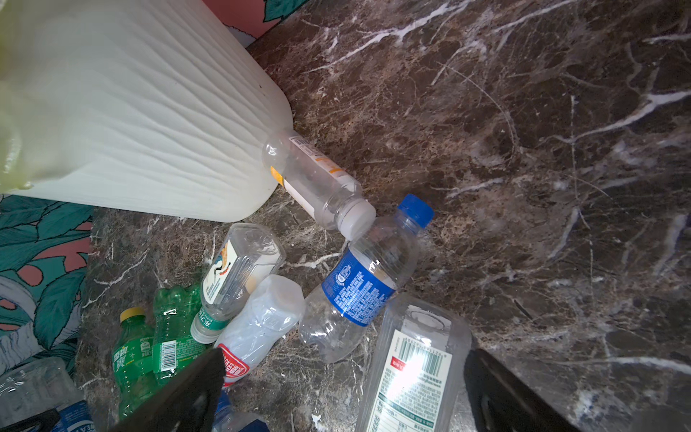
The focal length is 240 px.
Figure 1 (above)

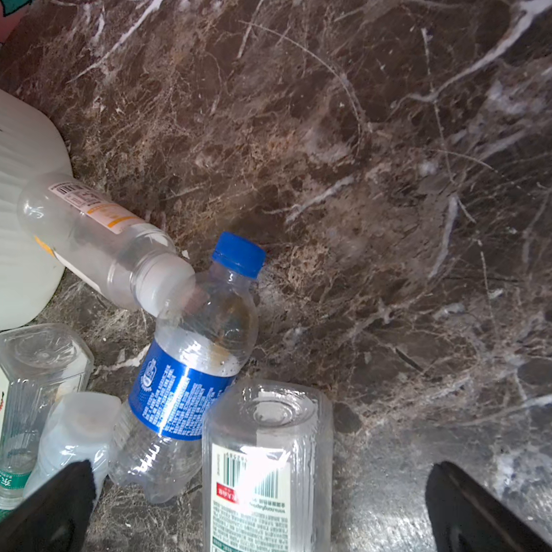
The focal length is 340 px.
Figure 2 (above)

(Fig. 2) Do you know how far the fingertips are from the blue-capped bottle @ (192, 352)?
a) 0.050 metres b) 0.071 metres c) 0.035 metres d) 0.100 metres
d)
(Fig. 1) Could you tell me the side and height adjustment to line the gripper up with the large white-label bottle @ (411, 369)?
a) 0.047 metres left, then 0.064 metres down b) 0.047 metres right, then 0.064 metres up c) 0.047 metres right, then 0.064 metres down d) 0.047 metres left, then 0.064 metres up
c)
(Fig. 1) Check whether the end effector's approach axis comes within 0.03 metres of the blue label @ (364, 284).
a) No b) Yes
a)
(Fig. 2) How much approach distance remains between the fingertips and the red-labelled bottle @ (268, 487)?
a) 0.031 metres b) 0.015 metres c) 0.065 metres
a)
